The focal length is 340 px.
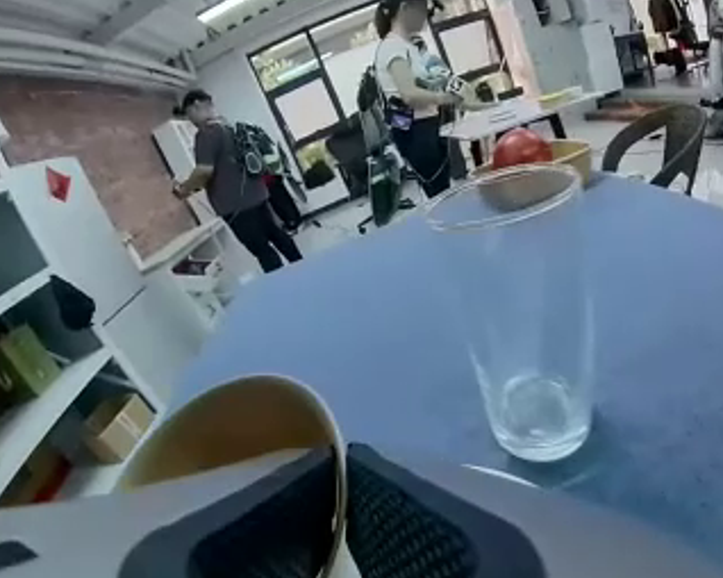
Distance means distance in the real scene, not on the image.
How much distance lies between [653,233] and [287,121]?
508.1cm

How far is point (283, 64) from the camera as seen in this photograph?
4213 millimetres

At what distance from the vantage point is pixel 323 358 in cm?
32.6

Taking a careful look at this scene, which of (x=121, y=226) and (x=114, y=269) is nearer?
(x=114, y=269)

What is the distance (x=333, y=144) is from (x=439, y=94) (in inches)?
73.90

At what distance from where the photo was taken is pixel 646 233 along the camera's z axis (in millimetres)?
287

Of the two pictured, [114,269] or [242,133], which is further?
[242,133]

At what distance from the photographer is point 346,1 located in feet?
12.544

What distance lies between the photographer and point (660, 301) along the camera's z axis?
21.3cm

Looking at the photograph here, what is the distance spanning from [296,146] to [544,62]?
3.691 meters

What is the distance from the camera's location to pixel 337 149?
3143 millimetres

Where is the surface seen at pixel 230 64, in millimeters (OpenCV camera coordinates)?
(-1812, -3151, 4081)

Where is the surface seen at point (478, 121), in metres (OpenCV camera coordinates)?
(0.628, -0.879, 1.663)

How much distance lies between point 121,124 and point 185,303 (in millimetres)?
2198

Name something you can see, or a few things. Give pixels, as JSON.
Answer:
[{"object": "bowl", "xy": [226, 458]}]

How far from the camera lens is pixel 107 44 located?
7.391ft

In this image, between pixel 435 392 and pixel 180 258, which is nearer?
pixel 435 392

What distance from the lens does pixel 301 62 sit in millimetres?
4213
